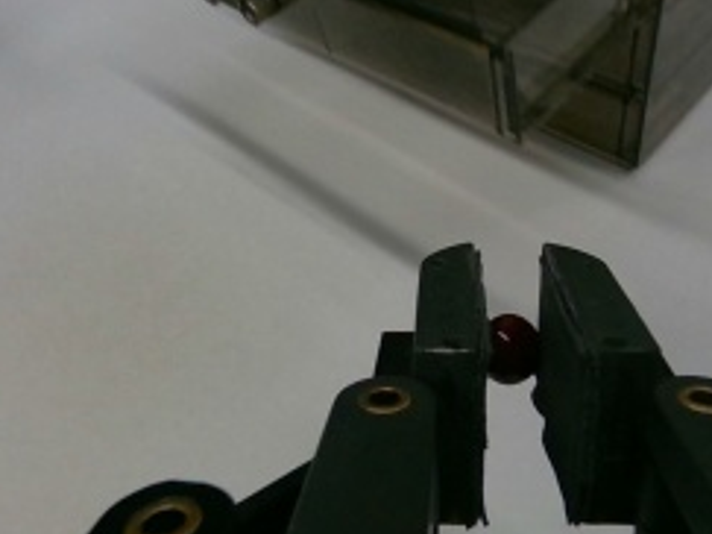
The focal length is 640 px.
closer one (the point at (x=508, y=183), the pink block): Can't see any pink block
the point at (x=136, y=371) distance from the small dark red bead located at (x=508, y=344): 183 mm
closer to camera (the point at (x=118, y=441) vs the point at (x=320, y=7)): The point at (x=320, y=7)
estimated 3D distance, the point at (x=36, y=353) to the point at (x=417, y=177): 160 mm
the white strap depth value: Not in the image
